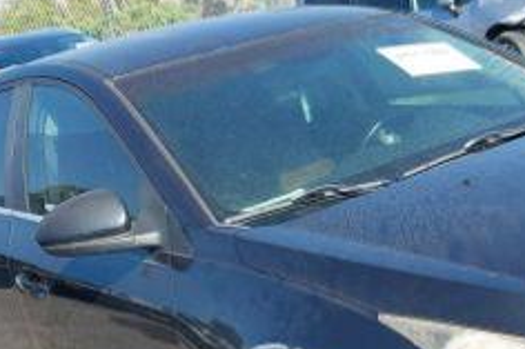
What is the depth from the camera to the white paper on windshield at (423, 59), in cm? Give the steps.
Edges: (378, 50), (481, 68)
Real size across the view ≈ 38.9 cm
Size in pixels = √((481 - 378)² + (68 - 50)²) = 105 px
Focal length ≈ 1320 px
Depth = focal length × real size / size in pixels = 1320 × 38.9 / 105 = 489.0 cm
